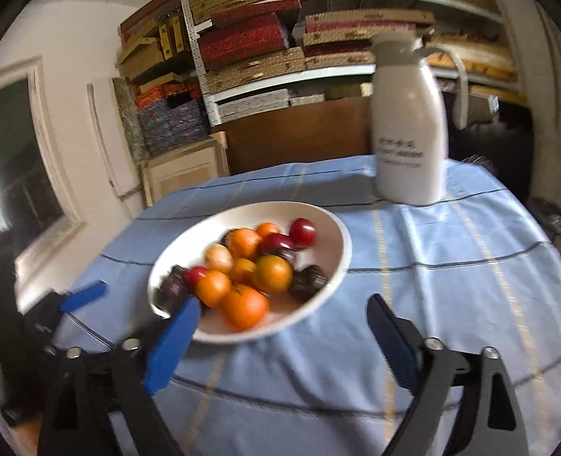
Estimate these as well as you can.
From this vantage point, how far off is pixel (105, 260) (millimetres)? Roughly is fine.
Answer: 413
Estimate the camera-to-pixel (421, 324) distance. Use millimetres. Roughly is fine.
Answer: 173
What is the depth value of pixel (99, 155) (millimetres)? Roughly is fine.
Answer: 1033
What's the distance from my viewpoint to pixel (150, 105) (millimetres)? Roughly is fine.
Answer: 1222
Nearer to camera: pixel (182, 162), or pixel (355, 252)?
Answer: pixel (355, 252)
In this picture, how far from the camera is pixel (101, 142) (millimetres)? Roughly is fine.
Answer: 1030
